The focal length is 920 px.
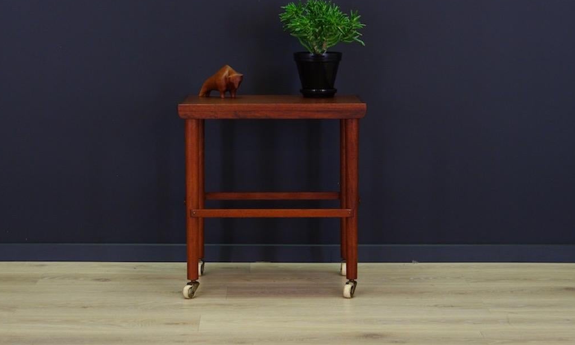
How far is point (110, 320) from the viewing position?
89.5 inches

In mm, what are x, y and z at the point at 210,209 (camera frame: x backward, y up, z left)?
(-2433, -98, 203)

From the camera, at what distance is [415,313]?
2.34 metres

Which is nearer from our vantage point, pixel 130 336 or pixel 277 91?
pixel 130 336

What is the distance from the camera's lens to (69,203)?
9.20ft

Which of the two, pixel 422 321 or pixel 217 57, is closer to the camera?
pixel 422 321

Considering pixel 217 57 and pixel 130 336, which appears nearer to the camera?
pixel 130 336

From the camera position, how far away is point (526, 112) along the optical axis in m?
2.79

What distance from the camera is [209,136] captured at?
2.79 metres

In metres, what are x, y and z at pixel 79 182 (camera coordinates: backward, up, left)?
(-2.80, -0.03, 0.63)

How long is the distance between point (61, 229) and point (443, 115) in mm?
1212

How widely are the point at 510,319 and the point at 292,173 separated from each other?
82 centimetres

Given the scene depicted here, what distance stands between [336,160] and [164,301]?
709 mm

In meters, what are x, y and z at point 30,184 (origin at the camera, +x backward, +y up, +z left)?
(-2.80, -0.04, 0.78)

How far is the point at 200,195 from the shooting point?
2550mm

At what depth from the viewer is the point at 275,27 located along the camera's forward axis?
2.75 m

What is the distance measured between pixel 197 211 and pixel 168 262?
44 cm

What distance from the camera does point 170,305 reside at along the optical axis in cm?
240

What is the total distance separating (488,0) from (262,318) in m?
1.18

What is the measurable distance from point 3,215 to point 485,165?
58.0 inches

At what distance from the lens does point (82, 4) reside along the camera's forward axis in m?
2.73
